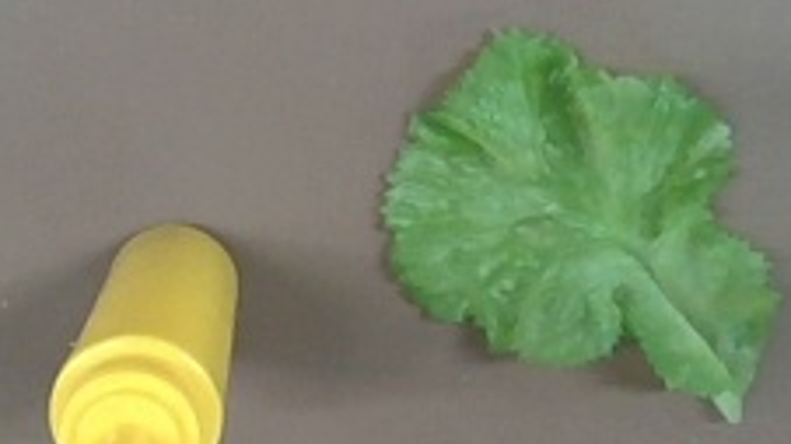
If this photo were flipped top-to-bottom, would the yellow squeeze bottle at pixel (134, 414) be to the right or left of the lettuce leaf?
left
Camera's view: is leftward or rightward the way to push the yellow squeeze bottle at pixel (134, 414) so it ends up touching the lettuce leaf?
rightward
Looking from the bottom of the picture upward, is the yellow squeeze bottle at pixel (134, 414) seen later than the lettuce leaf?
no
